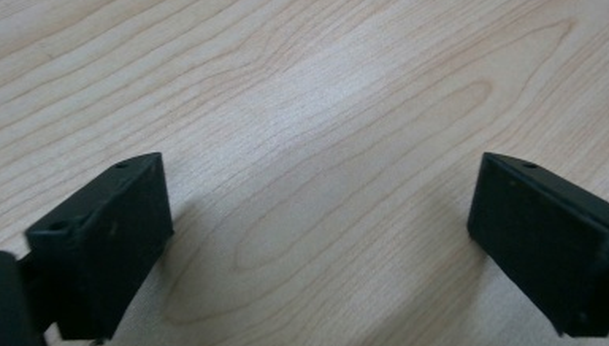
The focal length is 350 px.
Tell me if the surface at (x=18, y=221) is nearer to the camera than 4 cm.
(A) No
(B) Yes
(A)
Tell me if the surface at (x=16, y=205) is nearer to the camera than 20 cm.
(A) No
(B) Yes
(B)
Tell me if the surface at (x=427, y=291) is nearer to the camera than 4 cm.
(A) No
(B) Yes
(A)
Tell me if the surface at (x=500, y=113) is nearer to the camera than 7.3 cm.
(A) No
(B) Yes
(A)
